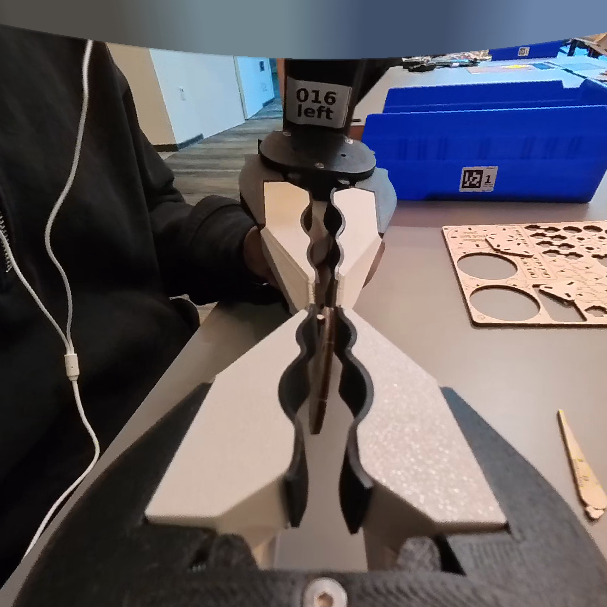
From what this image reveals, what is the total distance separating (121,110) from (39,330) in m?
0.182

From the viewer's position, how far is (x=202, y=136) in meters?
4.474

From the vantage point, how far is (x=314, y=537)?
16.4cm

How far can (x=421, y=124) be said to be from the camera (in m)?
0.444

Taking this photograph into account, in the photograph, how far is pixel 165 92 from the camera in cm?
384.6

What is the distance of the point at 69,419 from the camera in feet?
0.737

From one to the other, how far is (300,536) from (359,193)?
185 mm

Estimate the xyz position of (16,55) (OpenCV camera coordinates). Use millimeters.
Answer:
(-155, -133, 233)

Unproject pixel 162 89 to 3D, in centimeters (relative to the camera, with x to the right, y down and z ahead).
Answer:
(-127.9, -193.7, 380.0)

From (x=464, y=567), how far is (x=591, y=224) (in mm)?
455

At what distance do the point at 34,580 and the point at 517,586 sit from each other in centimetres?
7.2

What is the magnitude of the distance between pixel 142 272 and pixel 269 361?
0.806 feet

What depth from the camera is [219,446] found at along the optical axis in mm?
75

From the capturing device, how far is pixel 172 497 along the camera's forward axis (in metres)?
0.065

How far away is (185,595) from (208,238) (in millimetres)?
320

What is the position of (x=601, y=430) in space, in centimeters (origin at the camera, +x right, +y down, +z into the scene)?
(16.8, 7.2, 19.2)

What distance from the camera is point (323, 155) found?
23.8cm

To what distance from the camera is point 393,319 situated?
29.7 cm
